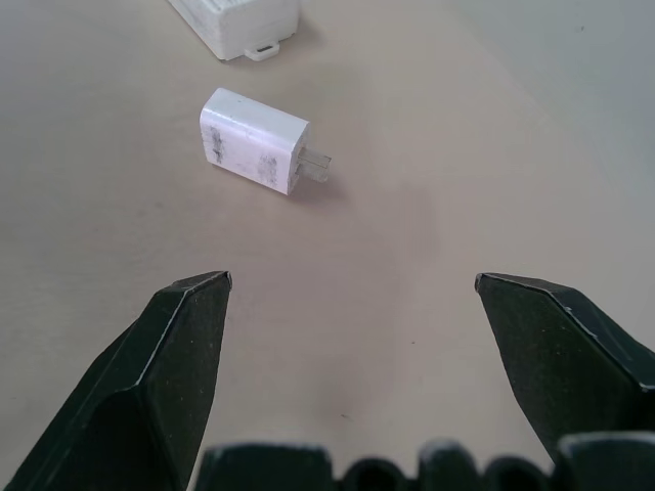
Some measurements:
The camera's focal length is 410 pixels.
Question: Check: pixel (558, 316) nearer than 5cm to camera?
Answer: no

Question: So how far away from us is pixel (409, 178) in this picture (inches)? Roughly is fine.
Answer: 9in

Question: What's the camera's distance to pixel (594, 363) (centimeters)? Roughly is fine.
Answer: 6cm

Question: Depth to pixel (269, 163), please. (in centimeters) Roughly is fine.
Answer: 19cm

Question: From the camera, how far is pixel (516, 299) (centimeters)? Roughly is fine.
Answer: 8cm

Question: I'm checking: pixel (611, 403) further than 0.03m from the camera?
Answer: yes

